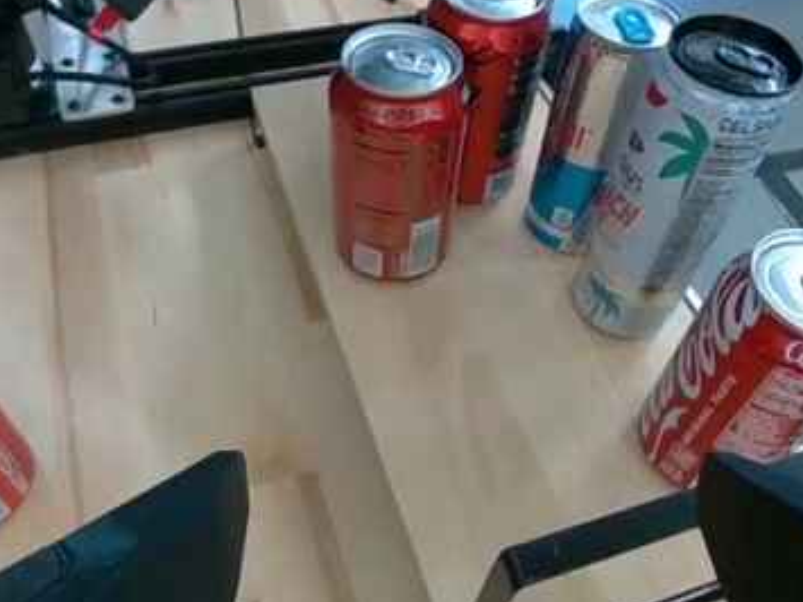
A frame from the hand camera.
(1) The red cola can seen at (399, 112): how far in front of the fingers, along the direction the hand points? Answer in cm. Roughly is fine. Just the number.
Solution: 24
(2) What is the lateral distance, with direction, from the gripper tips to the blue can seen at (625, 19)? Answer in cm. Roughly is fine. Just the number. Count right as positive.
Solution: +8
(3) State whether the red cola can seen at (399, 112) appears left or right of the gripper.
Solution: left
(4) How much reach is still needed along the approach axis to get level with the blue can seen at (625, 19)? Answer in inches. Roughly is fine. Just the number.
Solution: 11
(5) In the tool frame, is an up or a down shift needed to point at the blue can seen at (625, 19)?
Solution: up
